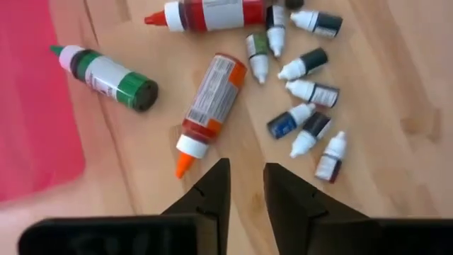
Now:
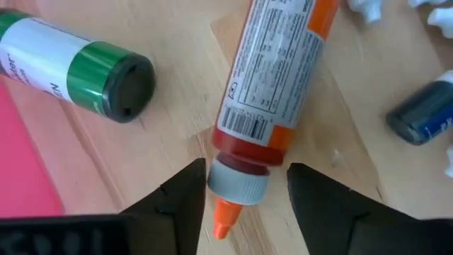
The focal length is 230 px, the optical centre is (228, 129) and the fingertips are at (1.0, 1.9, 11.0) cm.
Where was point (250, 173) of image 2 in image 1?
[198, 140]
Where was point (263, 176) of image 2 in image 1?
[206, 144]
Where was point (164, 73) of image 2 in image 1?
[163, 92]
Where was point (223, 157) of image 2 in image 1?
[186, 132]
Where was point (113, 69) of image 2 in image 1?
[141, 85]
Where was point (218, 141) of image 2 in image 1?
[185, 123]
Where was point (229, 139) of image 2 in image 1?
[190, 122]
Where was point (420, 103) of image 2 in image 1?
[277, 118]
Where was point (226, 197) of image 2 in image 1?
[185, 151]
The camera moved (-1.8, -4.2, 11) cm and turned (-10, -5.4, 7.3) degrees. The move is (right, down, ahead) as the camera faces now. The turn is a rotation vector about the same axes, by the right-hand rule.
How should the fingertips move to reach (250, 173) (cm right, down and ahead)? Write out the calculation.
In image 1: (198, 140)
Lens distortion: small
Corrected for the turn = (198, 140) rotated by (10, 5.4, -7.3) degrees = (219, 102)
Parallax in y = 102 − 173 = -71 px
Pixels from centre = 102 − 129 = -27 px
Depth = (focal length × move down − pixels from centre × move ahead) / parallax = (230 × (-4.2) − (-27) × 11) / (-71) = (-966 − (-297)) / (-71) = -669 / (-71) = 9.4 cm
Right of the camera = (x − centre x) × depth / focal length = (250 − 228) × 9.4 / 230 = 0.9 cm
Down from the camera = (y − centre y) × depth / focal length = (173 − 129) × 9.4 / 230 = 1.8 cm
From the fingertips = (right, down, depth) − fingertips = (0.9, 1.8, 9.4) − (1.0, 1.9, 11.0) = (-0.1, -0.1, -1.6) cm
Between the fingers? yes
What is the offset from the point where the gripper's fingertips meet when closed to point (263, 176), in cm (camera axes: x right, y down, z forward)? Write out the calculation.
In image 1: (206, 144)
Lens distortion: small
Corrected for the turn = (206, 144) rotated by (10, 5.4, -7.3) degrees = (227, 105)
Parallax in y = 105 − 176 = -71 px
Pixels from centre = 105 − 129 = -24 px
Depth = (focal length × move down − pixels from centre × move ahead) / parallax = (230 × (-4.2) − (-24) × 11) / (-71) = (-966 − (-264)) / (-71) = -702 / (-71) = 9.9 cm
Right of the camera = (x − centre x) × depth / focal length = (263 − 228) × 9.9 / 230 = 1.5 cm
Down from the camera = (y − centre y) × depth / focal length = (176 − 129) × 9.9 / 230 = 2.0 cm
From the fingertips = (right, down, depth) − fingertips = (1.5, 2.0, 9.9) − (1.0, 1.9, 11.0) = (0.5, 0.1, -1.1) cm
Between the fingers? yes
